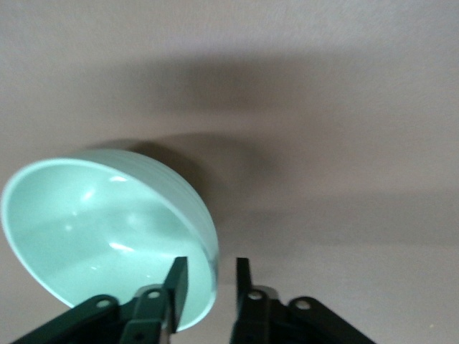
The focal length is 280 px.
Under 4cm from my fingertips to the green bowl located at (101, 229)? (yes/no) no
